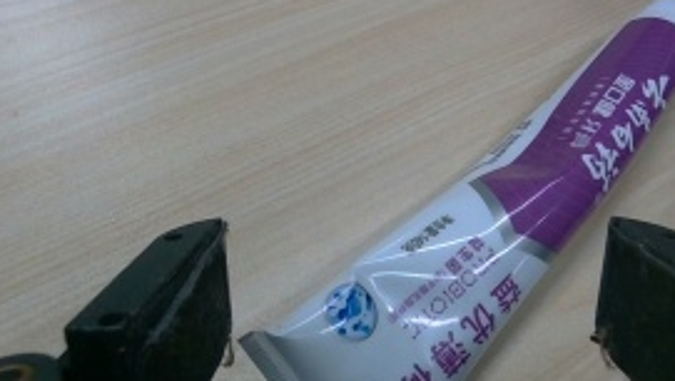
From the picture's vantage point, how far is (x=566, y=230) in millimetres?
137

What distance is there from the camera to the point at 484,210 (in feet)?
0.436

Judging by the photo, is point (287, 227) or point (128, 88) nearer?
point (287, 227)

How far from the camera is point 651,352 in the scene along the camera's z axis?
0.260ft

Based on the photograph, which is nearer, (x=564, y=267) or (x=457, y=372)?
(x=457, y=372)

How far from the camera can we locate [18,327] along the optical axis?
13.3 centimetres

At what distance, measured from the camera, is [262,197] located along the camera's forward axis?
0.527 feet

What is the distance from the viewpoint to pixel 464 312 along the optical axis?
0.120 meters

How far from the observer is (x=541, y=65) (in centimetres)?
20.6

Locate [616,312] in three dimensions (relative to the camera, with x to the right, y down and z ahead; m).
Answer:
(0.048, 0.021, 0.089)

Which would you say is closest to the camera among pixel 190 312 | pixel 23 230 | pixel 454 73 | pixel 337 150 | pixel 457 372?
pixel 190 312

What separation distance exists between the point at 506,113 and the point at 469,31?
46 mm

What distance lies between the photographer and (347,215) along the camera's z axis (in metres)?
0.159

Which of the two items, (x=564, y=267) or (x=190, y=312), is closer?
(x=190, y=312)

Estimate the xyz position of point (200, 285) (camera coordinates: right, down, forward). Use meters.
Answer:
(-0.021, 0.014, 0.084)

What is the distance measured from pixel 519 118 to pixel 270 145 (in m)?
0.087

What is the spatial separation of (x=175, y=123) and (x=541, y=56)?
139 millimetres

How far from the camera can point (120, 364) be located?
6.3cm

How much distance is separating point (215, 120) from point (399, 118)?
0.061 metres

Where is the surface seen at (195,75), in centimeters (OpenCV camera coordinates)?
(-4.8, -3.9, 19.0)

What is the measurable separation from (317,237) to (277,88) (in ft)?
0.202

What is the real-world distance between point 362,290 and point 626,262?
0.053 meters

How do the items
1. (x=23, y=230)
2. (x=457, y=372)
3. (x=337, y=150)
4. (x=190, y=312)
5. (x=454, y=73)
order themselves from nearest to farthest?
1. (x=190, y=312)
2. (x=457, y=372)
3. (x=23, y=230)
4. (x=337, y=150)
5. (x=454, y=73)
